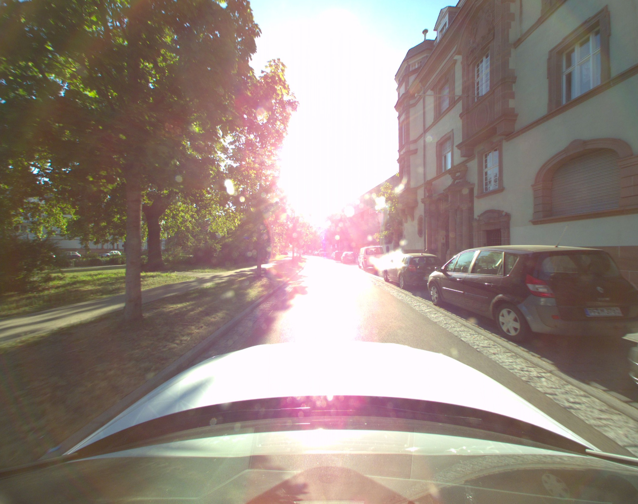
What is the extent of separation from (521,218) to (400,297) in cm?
760

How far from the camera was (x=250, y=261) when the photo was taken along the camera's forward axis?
2910 cm

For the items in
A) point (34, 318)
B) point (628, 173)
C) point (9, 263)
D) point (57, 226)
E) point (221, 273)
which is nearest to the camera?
point (34, 318)

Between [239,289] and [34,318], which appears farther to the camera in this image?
[239,289]

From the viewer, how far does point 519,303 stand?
3.88 meters

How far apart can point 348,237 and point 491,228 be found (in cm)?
5652

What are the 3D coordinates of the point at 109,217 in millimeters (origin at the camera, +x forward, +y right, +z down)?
(9261, -8309, -1283)

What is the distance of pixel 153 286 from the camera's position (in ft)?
30.6

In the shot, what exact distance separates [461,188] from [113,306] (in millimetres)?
16534

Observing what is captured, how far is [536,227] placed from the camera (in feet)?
33.2

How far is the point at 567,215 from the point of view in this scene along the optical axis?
884 cm

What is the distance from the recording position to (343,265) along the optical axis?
27.3 meters

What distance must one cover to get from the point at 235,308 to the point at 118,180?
3593 millimetres

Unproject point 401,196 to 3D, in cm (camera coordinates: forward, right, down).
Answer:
(2221, 722, -494)

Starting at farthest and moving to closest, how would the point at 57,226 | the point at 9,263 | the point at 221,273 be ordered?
the point at 57,226
the point at 221,273
the point at 9,263

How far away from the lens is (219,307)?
19.7 ft

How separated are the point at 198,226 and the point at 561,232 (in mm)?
23473

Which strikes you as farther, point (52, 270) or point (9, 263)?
point (52, 270)

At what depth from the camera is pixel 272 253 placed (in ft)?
142

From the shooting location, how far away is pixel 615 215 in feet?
24.9

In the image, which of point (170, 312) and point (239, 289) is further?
point (239, 289)

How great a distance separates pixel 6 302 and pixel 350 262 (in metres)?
29.6

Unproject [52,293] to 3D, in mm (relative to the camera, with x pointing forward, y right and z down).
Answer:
(6995, -7949, 1254)
